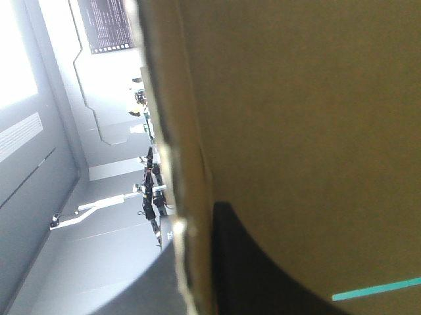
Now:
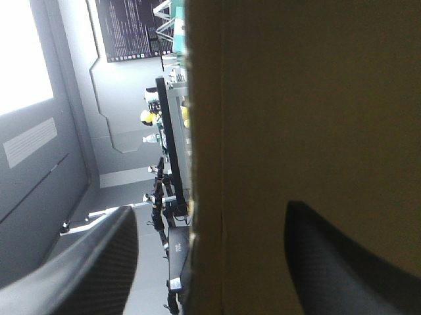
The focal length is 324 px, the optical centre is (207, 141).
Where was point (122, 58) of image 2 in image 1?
[106, 49]
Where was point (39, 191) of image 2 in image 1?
[27, 186]
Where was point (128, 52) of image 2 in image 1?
[112, 42]
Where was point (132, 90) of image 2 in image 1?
[118, 81]
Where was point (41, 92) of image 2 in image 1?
[25, 89]
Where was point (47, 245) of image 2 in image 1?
[39, 240]
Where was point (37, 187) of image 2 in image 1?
[25, 182]
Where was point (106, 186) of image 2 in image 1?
[96, 179]
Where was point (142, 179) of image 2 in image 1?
[132, 170]
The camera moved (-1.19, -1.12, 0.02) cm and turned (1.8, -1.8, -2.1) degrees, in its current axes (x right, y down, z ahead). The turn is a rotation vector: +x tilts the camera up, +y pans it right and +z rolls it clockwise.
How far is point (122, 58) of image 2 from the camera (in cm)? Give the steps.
In image 1: (106, 49)
Lens distortion: small
Without the rotation = (106, 49) rotated by (-1.8, 1.8, 2.1) degrees = (121, 57)
Disparity in x = 121 - 122 = -1 px, too small to triangulate
Depth by eye: about 390.6 cm
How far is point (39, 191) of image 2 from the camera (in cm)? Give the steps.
In image 1: (27, 186)
Lens distortion: small
Without the rotation = (27, 186) rotated by (-1.8, 1.8, 2.1) degrees = (38, 189)
Disparity in y = 189 - 191 = -2 px, too small to triangulate
Depth by eye: about 338.1 cm
